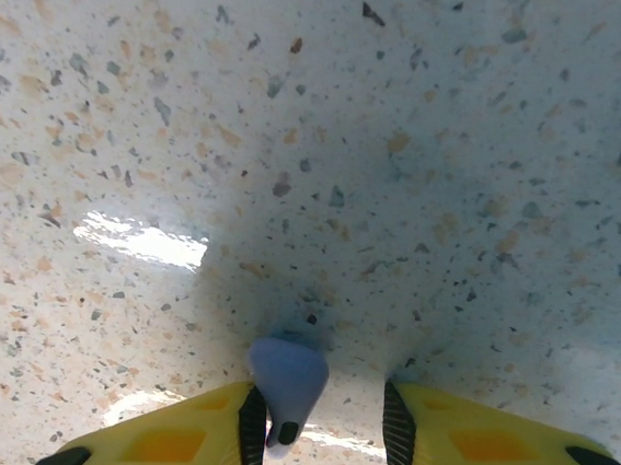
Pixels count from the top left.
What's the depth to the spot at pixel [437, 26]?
~0.06 m

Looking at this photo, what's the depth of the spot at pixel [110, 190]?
~0.08 m

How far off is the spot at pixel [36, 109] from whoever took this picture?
~0.07 m

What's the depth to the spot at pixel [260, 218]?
~0.08 m

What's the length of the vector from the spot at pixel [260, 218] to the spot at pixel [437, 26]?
~0.04 m

